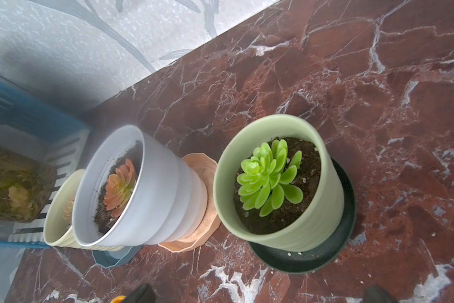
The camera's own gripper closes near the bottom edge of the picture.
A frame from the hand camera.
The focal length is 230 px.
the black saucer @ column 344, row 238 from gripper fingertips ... 14.4 cm
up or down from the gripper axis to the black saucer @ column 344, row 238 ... down
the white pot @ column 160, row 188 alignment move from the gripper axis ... left: 10.3 cm, down: 3.8 cm
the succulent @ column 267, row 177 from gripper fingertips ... 10.3 cm
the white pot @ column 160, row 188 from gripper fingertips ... 17.5 cm
